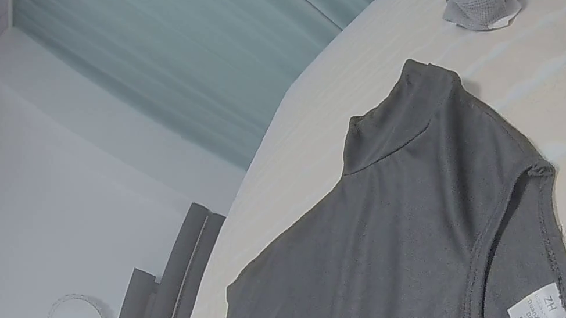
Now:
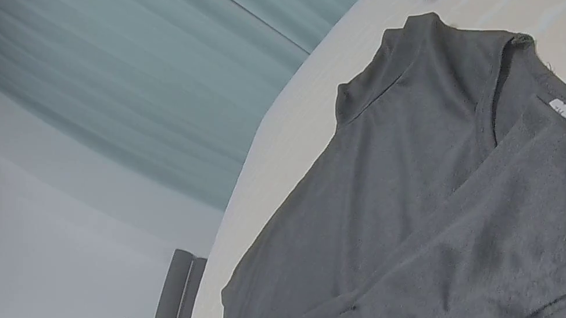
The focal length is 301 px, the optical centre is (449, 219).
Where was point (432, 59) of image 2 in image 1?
[442, 144]
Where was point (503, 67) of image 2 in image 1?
[512, 201]
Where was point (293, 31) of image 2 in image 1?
[326, 4]
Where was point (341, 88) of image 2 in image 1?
[354, 121]
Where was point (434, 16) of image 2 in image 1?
[454, 78]
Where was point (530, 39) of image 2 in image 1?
[551, 170]
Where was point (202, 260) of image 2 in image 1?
[218, 217]
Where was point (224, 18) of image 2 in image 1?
out of view
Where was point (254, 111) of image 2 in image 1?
[281, 78]
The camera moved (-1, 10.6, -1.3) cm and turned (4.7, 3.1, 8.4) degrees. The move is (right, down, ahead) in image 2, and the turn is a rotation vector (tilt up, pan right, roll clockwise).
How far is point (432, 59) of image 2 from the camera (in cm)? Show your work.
Same point in image 1: (442, 144)
Lens distortion: too large to triangulate
Depth ≈ 24.6 cm
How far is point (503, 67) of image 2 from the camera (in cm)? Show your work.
Same point in image 1: (512, 201)
Lens distortion: too large to triangulate
Depth ≈ 20.1 cm
